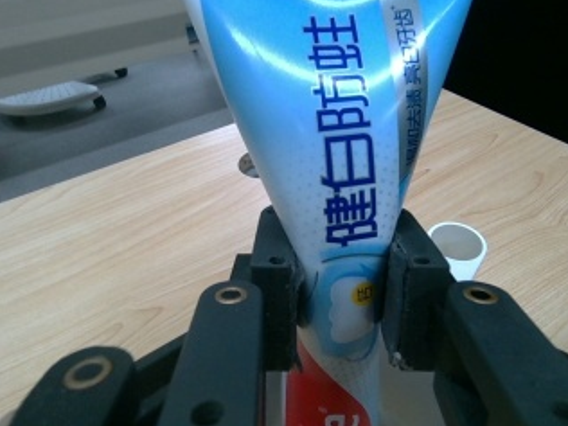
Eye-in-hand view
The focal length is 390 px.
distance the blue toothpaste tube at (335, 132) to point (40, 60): 1.434 m
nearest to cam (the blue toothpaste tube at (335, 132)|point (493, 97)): The blue toothpaste tube at (335, 132)
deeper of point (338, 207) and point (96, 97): Point (96, 97)
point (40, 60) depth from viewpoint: 1.205 m
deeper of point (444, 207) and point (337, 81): Point (444, 207)
